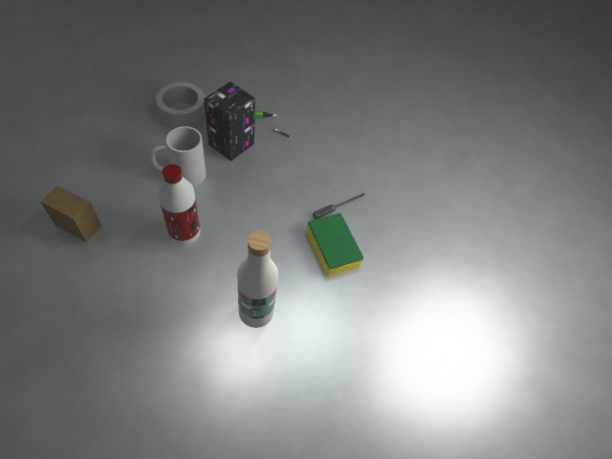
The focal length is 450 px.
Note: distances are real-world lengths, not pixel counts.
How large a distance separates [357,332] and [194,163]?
1.414 ft

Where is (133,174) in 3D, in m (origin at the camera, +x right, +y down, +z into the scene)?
(-0.351, -0.112, 0.903)

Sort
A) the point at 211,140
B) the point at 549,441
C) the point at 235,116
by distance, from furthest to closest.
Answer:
the point at 211,140
the point at 235,116
the point at 549,441

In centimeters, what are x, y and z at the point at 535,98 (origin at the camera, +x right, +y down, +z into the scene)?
(57.7, -33.3, 117.3)

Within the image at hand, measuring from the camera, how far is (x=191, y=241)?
32.58 inches

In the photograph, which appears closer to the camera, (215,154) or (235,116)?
(235,116)

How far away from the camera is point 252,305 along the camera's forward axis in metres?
0.68

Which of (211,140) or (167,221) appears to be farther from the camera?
(211,140)

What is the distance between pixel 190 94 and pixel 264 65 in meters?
0.23

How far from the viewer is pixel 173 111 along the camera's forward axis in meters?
0.95

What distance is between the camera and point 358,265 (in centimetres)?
83.3

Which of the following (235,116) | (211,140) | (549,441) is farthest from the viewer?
(211,140)

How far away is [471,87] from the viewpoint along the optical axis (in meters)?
1.17

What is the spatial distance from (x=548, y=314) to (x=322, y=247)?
1.388 ft

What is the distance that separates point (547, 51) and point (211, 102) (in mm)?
990

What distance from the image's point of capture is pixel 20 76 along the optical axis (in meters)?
1.02

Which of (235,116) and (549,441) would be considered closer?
(549,441)

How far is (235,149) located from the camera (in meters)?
0.94

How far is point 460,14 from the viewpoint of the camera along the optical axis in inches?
53.24

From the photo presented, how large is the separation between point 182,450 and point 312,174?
56.7cm

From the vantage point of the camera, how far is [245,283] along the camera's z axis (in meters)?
0.64

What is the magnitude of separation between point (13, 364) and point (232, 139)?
0.54 metres

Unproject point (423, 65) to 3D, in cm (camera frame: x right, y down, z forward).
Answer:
(30.5, -42.9, 120.0)
